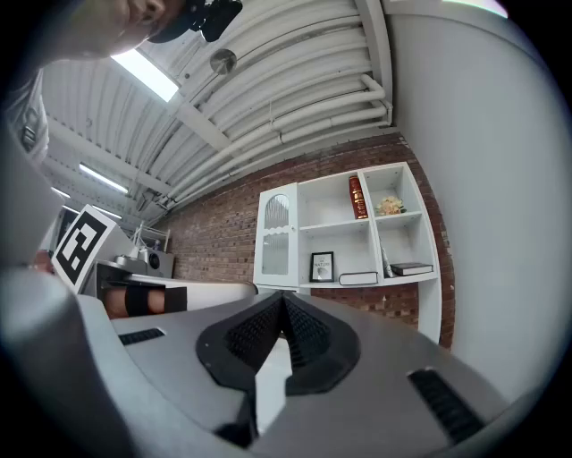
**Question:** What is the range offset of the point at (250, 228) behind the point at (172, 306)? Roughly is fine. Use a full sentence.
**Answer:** In this image, the point at (250, 228) is behind the point at (172, 306) by roughly 4 ft.

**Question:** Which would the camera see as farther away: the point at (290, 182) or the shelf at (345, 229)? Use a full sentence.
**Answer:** As for the point at (290, 182) and the shelf at (345, 229), the farther away is the point at (290, 182).

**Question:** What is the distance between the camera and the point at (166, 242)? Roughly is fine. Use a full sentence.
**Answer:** Relative to the camera, the point at (166, 242) sits at a depth of 8 ft.

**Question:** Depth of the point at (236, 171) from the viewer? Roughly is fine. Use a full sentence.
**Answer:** The depth of the point at (236, 171) is 5 ft.

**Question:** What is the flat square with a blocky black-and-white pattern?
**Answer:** a fiducial marker

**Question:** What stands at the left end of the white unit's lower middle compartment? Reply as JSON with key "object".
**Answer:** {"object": "picture frame"}

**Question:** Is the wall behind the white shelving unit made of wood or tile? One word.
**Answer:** Brick

